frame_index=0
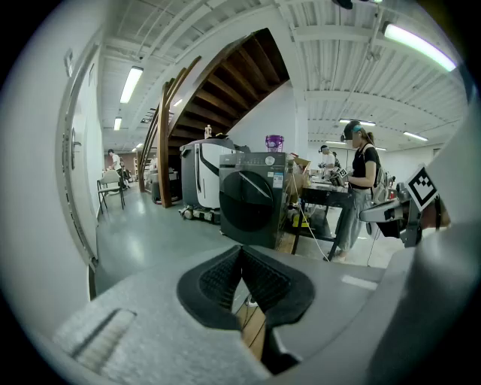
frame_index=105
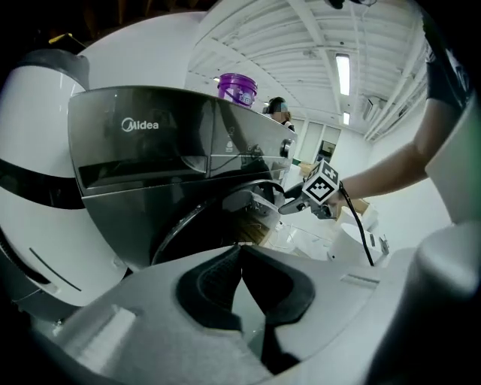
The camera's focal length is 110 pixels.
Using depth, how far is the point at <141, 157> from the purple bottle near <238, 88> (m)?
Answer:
0.42
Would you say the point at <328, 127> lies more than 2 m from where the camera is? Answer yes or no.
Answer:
Yes
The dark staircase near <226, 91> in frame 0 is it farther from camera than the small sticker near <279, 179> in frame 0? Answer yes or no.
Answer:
Yes
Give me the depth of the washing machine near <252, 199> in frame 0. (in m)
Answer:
0.84
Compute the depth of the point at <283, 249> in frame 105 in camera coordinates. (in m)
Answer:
1.21
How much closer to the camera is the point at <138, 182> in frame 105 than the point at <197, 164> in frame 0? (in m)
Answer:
1.16
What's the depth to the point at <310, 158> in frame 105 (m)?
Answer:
4.72
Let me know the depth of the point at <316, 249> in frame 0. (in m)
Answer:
1.21
